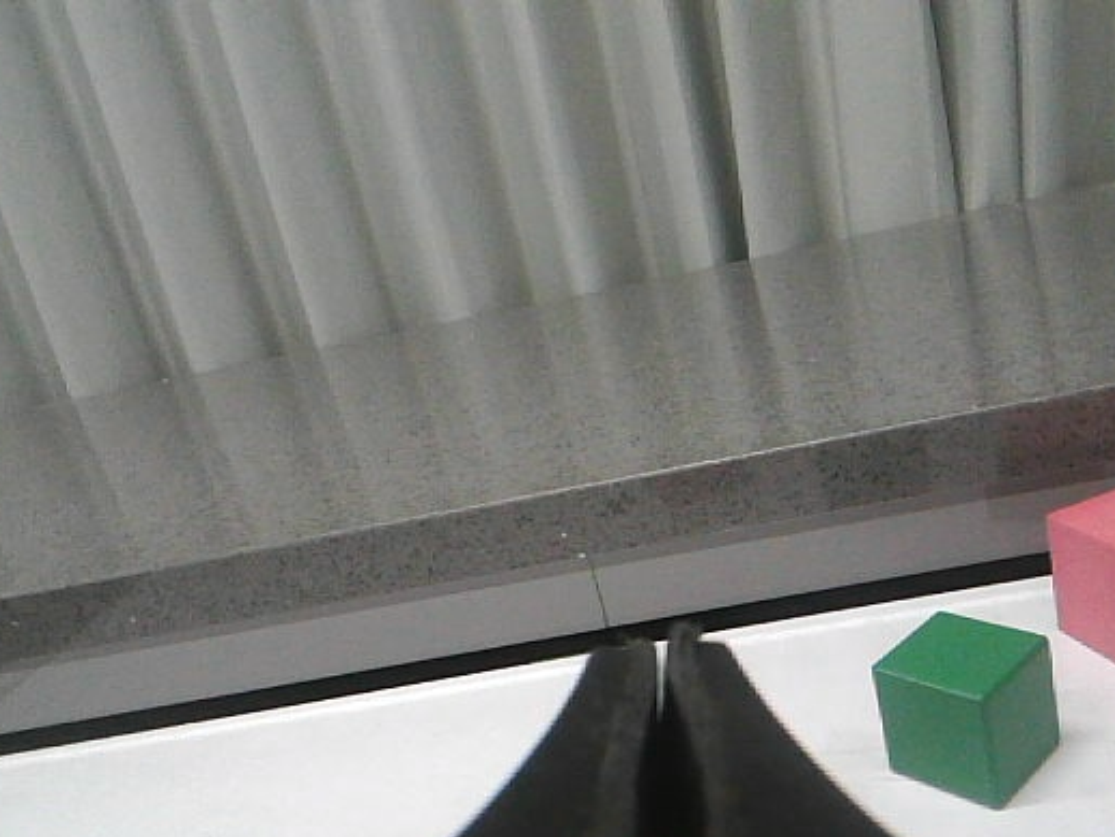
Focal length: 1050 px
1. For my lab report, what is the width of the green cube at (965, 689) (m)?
0.074 m
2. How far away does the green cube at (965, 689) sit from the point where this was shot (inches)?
15.3 in
